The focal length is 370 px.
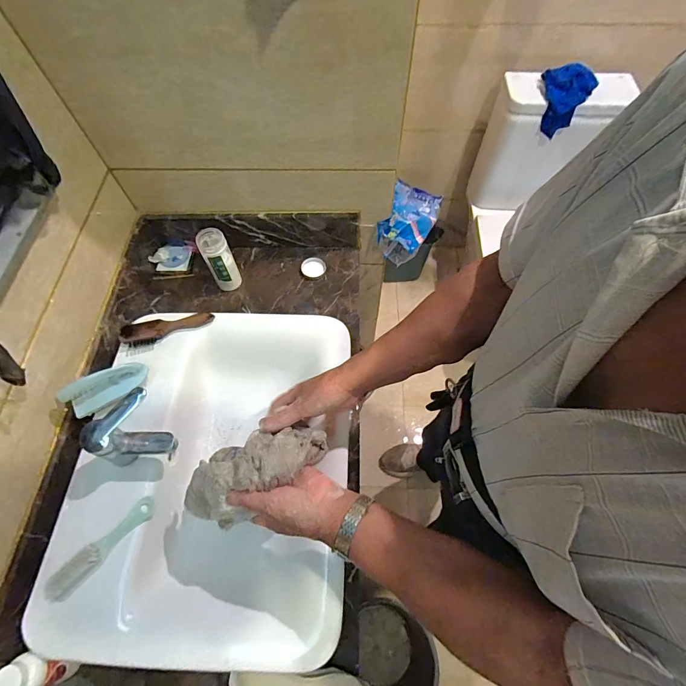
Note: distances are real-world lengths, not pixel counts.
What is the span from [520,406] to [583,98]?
1.138 meters

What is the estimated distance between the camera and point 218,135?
68.3 cm

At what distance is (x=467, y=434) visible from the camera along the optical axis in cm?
37.8

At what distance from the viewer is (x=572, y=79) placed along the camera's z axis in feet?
3.319

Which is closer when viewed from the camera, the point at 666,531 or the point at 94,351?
the point at 666,531

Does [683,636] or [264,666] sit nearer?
[683,636]

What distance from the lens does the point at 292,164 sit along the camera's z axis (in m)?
0.740

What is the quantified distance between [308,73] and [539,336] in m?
0.577

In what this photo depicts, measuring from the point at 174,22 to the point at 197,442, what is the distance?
2.245 feet

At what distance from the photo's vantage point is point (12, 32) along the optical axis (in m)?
0.535

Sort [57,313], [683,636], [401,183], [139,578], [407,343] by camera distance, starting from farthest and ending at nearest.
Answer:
[401,183] → [57,313] → [139,578] → [407,343] → [683,636]

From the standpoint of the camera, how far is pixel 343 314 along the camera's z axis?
83.4 centimetres

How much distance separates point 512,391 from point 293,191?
2.159ft

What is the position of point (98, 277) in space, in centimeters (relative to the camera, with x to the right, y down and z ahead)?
(-49.4, -13.2, 74.4)

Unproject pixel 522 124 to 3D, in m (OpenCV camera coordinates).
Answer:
(0.529, -0.647, 1.089)

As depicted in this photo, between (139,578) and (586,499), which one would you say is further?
(139,578)

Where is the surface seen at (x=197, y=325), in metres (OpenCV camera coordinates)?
(-0.278, -0.033, 0.701)

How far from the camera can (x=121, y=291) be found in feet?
2.535

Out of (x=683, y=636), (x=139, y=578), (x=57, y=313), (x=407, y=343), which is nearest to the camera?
(x=683, y=636)

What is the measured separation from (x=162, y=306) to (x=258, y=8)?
0.593 meters

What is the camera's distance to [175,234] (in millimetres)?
880

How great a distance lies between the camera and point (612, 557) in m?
0.203

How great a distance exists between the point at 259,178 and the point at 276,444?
0.566 m
